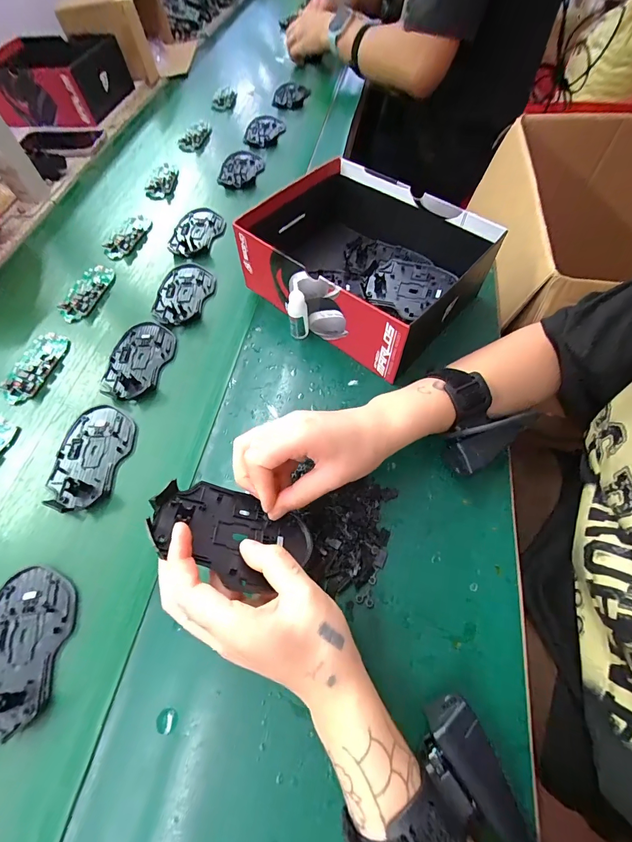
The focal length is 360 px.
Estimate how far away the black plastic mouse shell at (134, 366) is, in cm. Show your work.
Endpoints: (161, 325), (116, 399)
Actual span ≈ 10.2 cm
Span in pixels = √((161 − 116)² + (399 − 325)²) = 87 px
Distance from the camera = focal length × actual span / span in pixels = 360 × 10.2 / 87 = 42.2 cm
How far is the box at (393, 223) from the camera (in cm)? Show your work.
Endpoints: (278, 193), (459, 314)
Actual span ≈ 26.0 cm
Span in pixels = √((459 − 278)² + (314 − 193)²) = 218 px
Distance from the camera = focal length × actual span / span in pixels = 360 × 26.0 / 218 = 42.9 cm
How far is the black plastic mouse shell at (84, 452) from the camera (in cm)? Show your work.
Endpoints: (116, 408), (62, 513)
Actual span ≈ 11.9 cm
Span in pixels = √((116 − 62)² + (513 − 408)²) = 118 px
Distance from the camera = focal length × actual span / span in pixels = 360 × 11.9 / 118 = 36.3 cm
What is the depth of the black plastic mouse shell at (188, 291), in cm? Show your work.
Endpoints: (200, 266), (164, 325)
Actual span ≈ 9.3 cm
Span in pixels = √((200 − 164)² + (325 − 266)²) = 69 px
Distance from the camera = focal length × actual span / span in pixels = 360 × 9.3 / 69 = 48.5 cm
